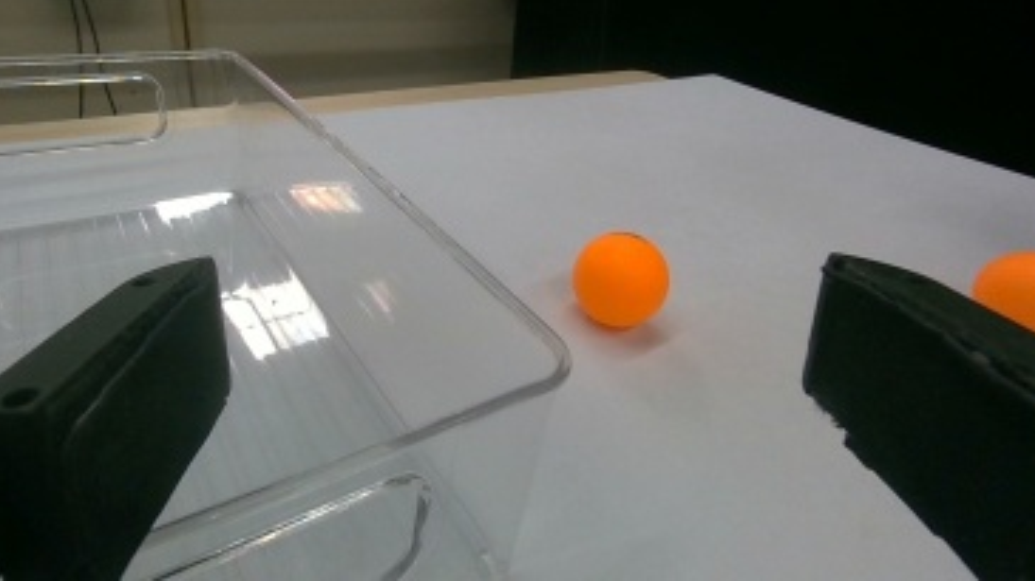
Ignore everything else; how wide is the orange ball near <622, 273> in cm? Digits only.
3.8
